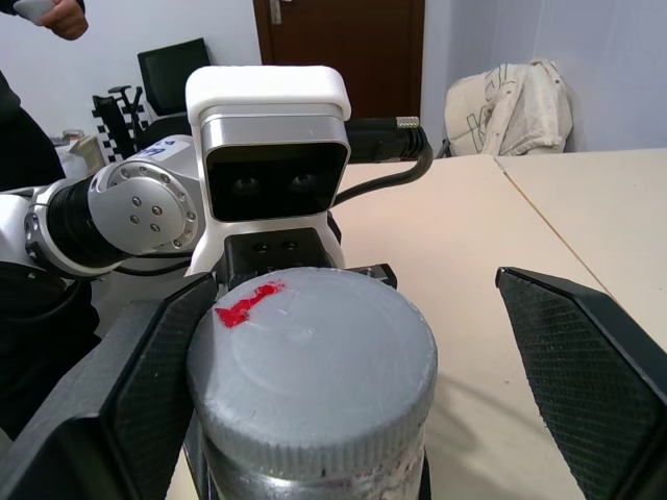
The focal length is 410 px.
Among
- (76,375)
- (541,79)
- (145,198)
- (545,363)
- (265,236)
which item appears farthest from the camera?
(541,79)

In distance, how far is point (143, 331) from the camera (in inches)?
2.56

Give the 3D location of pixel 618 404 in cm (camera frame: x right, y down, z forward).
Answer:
(4.4, 2.3, 6.1)

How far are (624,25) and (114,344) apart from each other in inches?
44.80

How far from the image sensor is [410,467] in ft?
0.251

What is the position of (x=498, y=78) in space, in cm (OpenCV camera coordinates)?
(48.9, -49.0, 117.0)

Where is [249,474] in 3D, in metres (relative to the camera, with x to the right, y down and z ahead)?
(-0.013, 0.037, 0.067)

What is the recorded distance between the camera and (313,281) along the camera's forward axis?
0.300 feet

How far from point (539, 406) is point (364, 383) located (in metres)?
0.041

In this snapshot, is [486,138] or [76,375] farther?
[486,138]

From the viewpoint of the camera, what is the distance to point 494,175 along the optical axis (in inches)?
21.95

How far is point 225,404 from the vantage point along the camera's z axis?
69 millimetres

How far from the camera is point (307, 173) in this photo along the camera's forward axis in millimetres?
130

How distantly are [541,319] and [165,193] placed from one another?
18.7 cm

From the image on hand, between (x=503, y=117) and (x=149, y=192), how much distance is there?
1090mm

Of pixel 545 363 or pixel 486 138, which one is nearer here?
pixel 545 363

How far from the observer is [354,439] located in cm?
6.3

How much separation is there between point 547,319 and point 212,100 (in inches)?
3.84

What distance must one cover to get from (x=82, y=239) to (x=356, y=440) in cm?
22.9

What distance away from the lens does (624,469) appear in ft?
0.199

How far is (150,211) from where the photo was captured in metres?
0.217

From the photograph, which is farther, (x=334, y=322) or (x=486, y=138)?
(x=486, y=138)

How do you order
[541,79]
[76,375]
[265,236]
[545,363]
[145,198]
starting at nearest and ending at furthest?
[76,375], [545,363], [265,236], [145,198], [541,79]
